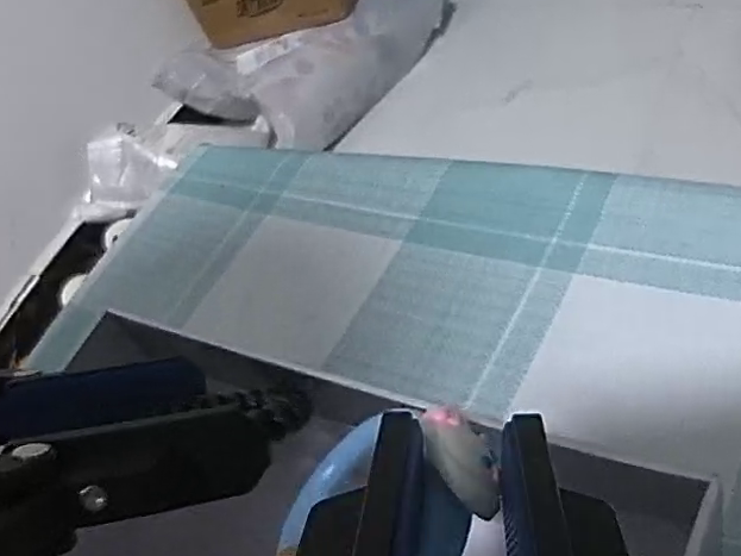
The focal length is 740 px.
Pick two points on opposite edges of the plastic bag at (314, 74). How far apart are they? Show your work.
Real span ≈ 40.0 cm
Edges: (216, 116), (444, 20)
Span in the image = √((444 − 216)² + (116 − 20)²) = 247 px
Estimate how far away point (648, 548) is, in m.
0.149
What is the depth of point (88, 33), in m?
1.013
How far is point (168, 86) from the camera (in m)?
1.136
